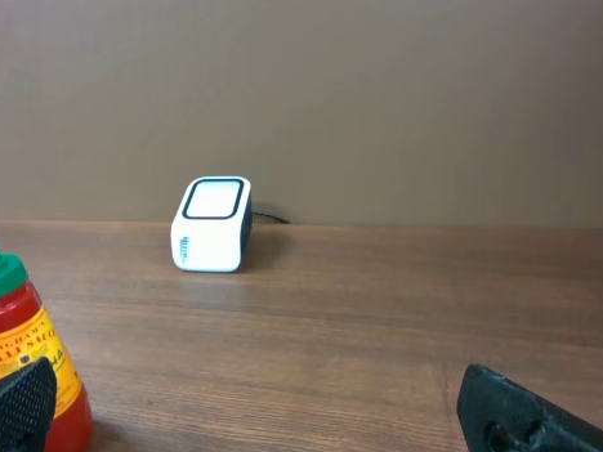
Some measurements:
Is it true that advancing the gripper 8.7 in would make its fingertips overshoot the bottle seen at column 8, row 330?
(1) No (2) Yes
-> (2)
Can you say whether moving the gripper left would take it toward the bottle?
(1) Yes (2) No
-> (1)
